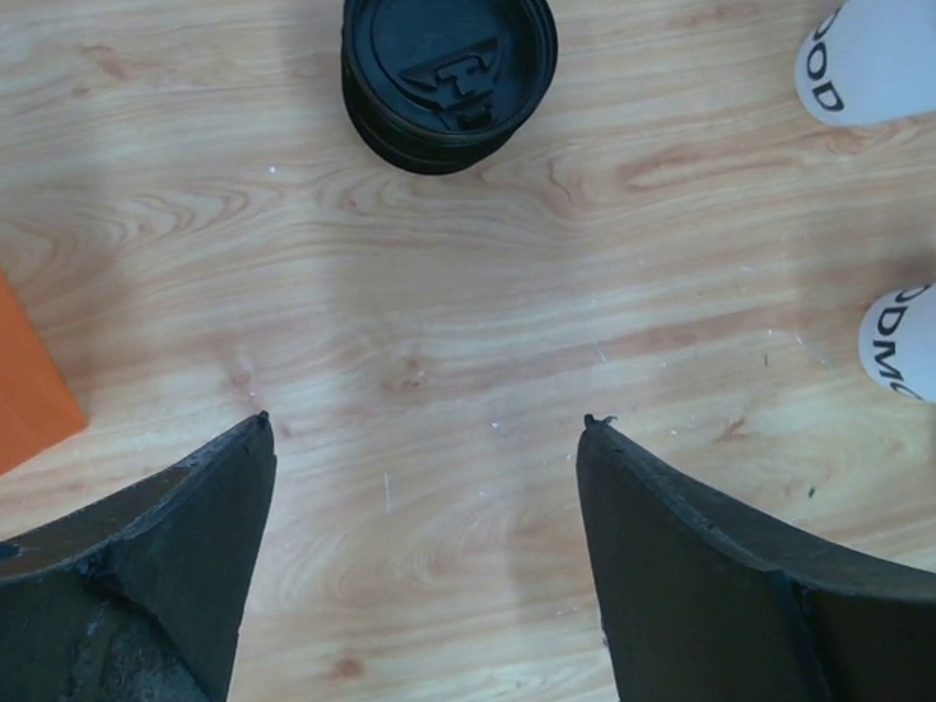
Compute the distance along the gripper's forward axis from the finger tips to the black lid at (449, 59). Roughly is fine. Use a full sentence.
The approach depth from the fingertips to the black lid at (449, 59) is about 20 centimetres.

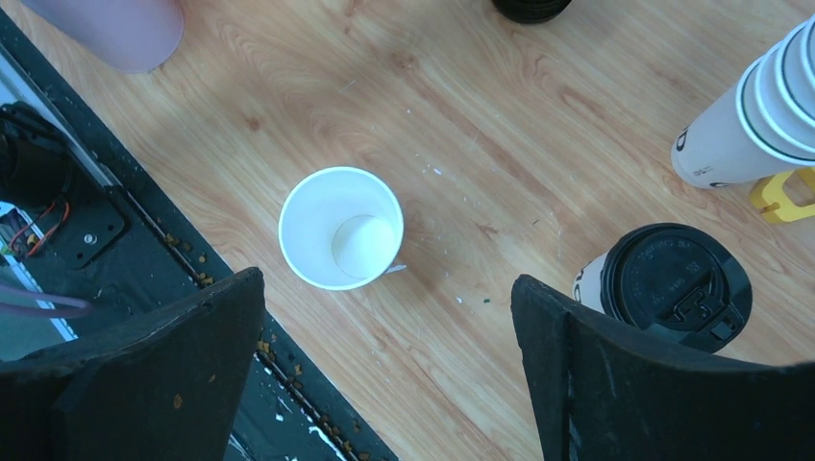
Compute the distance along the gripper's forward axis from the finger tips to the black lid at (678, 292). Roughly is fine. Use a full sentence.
The approach depth from the fingertips to the black lid at (678, 292) is about 5 centimetres.

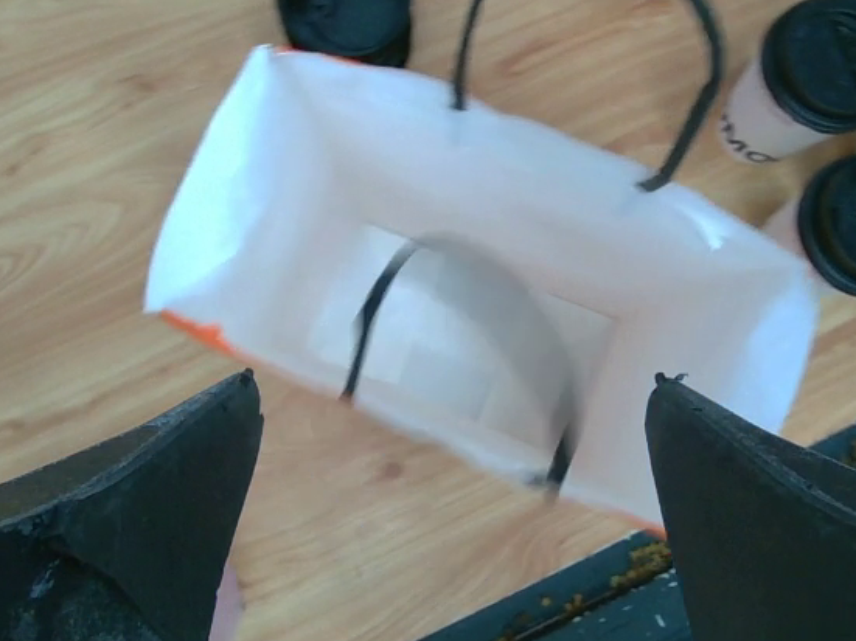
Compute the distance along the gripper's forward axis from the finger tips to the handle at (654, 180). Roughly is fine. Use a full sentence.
The approach depth from the fingertips to the handle at (654, 180) is about 11 centimetres.

